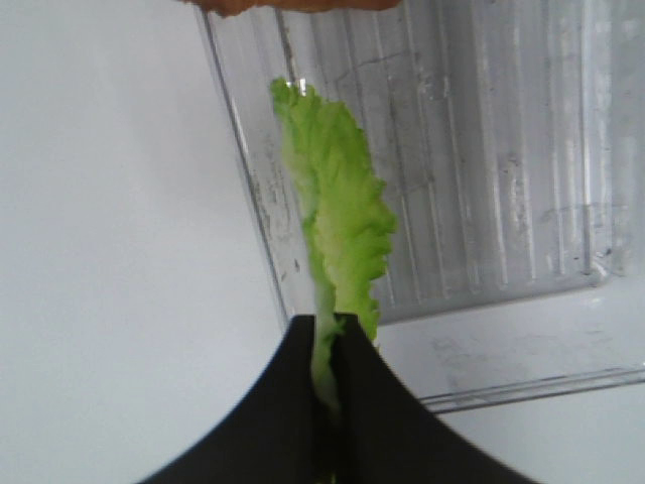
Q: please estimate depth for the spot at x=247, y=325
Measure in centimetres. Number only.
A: 22
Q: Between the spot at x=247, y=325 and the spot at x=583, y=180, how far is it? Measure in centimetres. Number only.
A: 15
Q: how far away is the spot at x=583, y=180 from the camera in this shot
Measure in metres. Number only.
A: 0.19
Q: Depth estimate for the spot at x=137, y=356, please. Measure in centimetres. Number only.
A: 22
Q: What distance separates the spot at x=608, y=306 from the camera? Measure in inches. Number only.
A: 8
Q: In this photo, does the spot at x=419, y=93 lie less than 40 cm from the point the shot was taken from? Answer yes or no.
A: yes
